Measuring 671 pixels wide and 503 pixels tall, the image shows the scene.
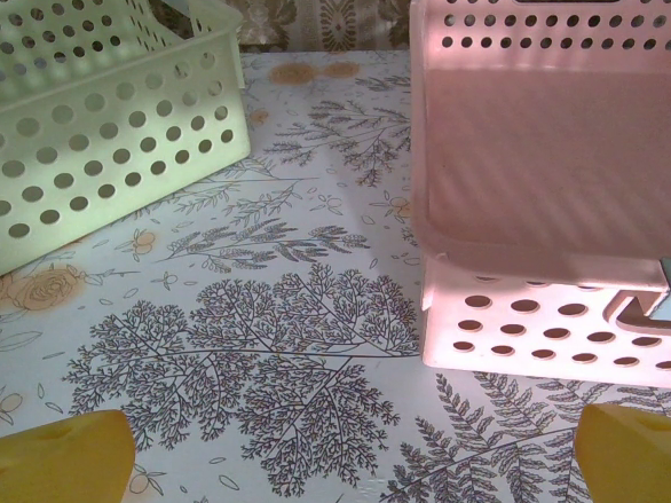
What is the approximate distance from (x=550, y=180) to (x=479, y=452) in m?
0.16

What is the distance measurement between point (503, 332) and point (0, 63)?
0.40 meters

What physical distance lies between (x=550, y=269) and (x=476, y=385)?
83 mm

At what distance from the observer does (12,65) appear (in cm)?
34.6

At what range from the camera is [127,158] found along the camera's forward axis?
0.797 feet

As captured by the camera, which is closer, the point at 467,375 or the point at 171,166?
the point at 467,375

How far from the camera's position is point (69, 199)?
0.23 metres

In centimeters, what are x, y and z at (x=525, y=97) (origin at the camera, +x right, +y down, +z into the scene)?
(13.5, -10.9, 31.3)

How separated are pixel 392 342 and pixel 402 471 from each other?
0.178 feet

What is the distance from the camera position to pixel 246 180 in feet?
0.92

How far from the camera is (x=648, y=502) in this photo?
0.232ft

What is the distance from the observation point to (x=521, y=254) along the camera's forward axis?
117 mm

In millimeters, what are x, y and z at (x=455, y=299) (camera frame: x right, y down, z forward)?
(38, 15, 142)

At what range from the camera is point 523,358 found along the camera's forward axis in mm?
168

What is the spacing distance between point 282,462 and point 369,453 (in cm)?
3.3

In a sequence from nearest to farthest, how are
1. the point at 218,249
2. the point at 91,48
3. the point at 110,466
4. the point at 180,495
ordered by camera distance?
the point at 110,466
the point at 180,495
the point at 218,249
the point at 91,48

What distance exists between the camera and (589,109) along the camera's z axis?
30.1cm

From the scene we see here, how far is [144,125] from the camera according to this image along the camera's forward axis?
0.23 m

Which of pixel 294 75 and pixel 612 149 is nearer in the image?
pixel 612 149

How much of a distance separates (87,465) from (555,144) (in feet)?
0.95

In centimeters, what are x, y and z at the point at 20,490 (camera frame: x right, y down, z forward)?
(-4.5, 3.4, 6.4)

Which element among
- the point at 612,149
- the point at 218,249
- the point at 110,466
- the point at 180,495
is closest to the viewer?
the point at 110,466

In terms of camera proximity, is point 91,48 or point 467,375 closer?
point 467,375
